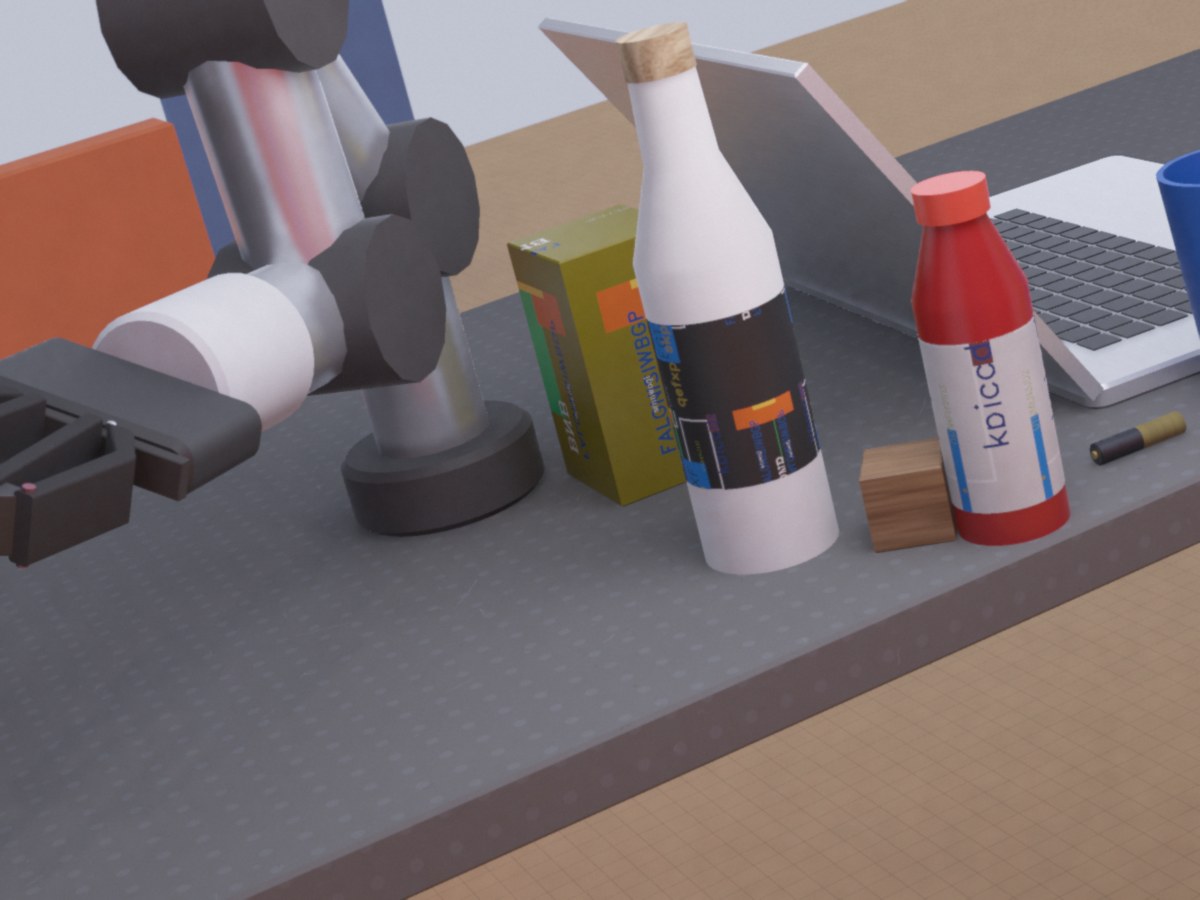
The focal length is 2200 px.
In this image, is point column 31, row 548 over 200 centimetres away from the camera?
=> No.
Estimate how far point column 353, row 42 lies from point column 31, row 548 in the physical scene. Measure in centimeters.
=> 378.2 centimetres.
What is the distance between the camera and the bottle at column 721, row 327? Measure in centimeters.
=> 90.4 centimetres.
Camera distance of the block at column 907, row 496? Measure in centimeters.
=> 91.9 centimetres.
